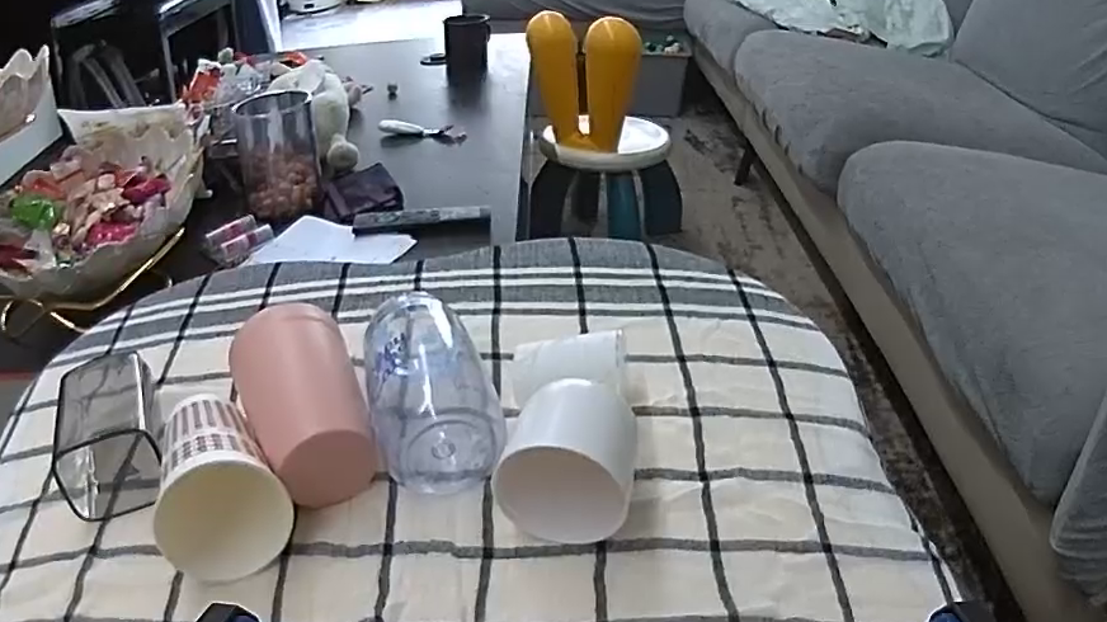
Operator: Measuring x from the photo's centre, increasing to the left, is the pink cup at (288, 358)'s horizontal error positive or negative?
Robot: positive
Operator: If you packed items into a bag while scanning the picture left to right, would the white cup at (570, 462) go in after the pink cup at (288, 358)?
Robot: yes
